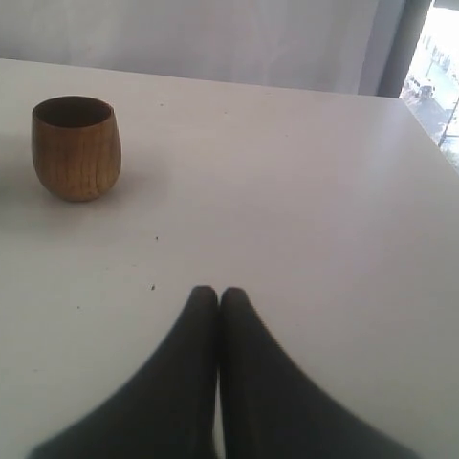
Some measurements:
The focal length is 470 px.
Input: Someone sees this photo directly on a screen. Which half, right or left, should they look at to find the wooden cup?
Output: Left.
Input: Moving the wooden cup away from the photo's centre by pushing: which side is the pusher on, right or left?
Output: Right.
